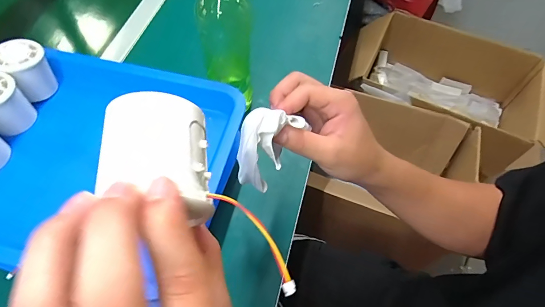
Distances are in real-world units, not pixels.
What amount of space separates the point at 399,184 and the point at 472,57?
3.481ft

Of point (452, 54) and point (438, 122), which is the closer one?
point (438, 122)

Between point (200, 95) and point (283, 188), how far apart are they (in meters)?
0.17

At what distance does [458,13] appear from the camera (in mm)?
2107

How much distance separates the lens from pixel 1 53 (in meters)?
0.39

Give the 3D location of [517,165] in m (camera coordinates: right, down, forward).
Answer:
(0.704, 0.036, 0.971)

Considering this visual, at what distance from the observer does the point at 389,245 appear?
0.75 m

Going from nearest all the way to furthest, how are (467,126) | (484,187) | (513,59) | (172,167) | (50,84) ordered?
(172,167) → (484,187) → (50,84) → (467,126) → (513,59)

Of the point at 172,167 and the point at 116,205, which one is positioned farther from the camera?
the point at 172,167

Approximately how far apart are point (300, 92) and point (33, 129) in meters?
0.35

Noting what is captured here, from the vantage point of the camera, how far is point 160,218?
0.12 meters

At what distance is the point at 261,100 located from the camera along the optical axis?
1.744ft

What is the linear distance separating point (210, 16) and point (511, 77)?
3.905 ft

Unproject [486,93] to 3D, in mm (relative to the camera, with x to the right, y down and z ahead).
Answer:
(787, -219, 1251)

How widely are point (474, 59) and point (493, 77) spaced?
103 mm

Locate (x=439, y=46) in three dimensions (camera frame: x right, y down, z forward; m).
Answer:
(0.582, -0.370, 1.187)

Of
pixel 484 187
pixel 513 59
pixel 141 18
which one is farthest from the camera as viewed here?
pixel 513 59

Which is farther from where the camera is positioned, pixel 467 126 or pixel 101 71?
pixel 467 126

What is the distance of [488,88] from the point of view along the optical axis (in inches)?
48.54

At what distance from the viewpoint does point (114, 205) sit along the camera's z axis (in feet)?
0.37

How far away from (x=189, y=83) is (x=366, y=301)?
44.4 centimetres

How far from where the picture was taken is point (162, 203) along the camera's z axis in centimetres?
12.2

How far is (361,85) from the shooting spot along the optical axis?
0.99 m
